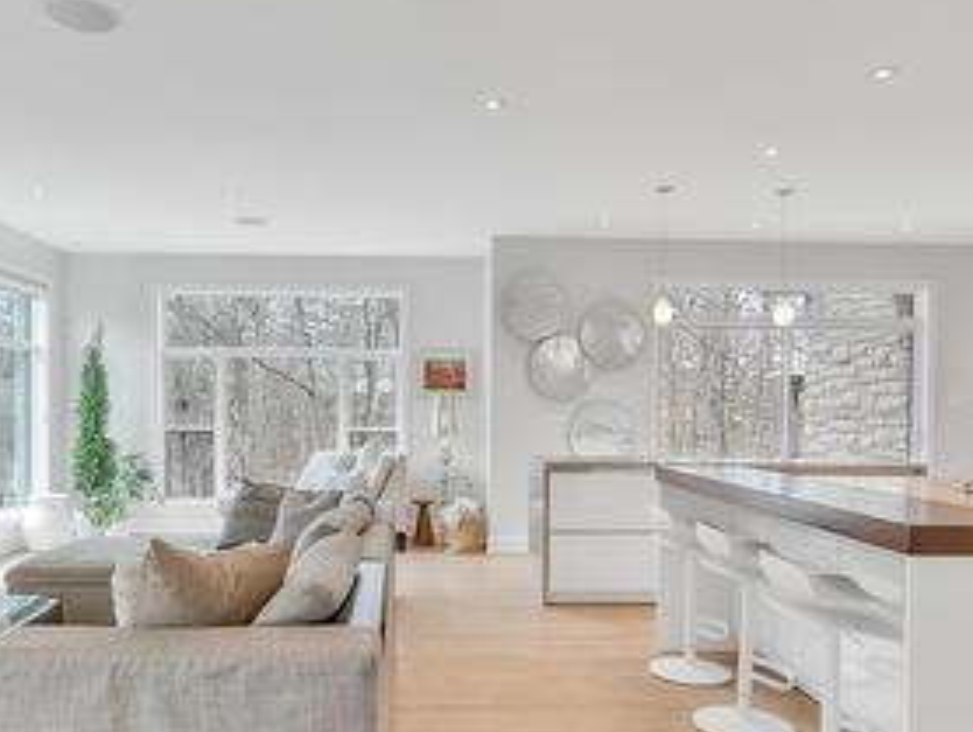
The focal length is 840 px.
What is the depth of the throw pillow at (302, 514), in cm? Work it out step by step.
Edge pixels: (268, 540), (328, 490)
True span ~ 37.1 cm
Apparent span = sqrt((328 - 268)**2 + (540 - 490)**2) = 78 px
Depth = focal length * true span / apparent span = 840 * 37.1 / 78 = 399.5 cm
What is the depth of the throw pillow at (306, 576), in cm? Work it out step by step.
Edge pixels: (255, 625), (361, 536)
True span ~ 38.5 cm
Apparent span = sqrt((361 - 255)**2 + (625 - 536)**2) = 138 px
Depth = focal length * true span / apparent span = 840 * 38.5 / 138 = 234.3 cm
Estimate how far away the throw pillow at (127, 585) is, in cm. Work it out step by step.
Edge pixels: (136, 547), (129, 627)
True span ~ 21.3 cm
Apparent span = sqrt((136 - 129)**2 + (627 - 547)**2) = 80 px
Depth = focal length * true span / apparent span = 840 * 21.3 / 80 = 223.7 cm
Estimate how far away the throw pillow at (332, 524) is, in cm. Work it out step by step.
Edge pixels: (295, 540), (374, 513)
True span ~ 31.6 cm
Apparent span = sqrt((374 - 295)**2 + (540 - 513)**2) = 83 px
Depth = focal length * true span / apparent span = 840 * 31.6 / 83 = 319.8 cm
